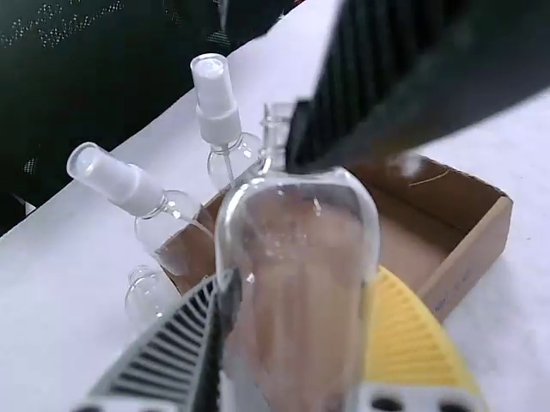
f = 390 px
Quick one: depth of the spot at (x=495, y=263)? approx. 0.228 meters
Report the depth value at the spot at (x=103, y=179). approx. 0.160 meters
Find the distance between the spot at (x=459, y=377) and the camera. approx. 0.079 meters
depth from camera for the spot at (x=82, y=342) approx. 0.258 meters
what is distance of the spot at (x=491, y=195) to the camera approx. 0.202 meters
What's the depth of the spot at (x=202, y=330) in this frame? approx. 0.096 meters
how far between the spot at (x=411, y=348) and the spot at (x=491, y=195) approx. 0.145 meters
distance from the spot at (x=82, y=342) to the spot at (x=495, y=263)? approx. 0.263 meters
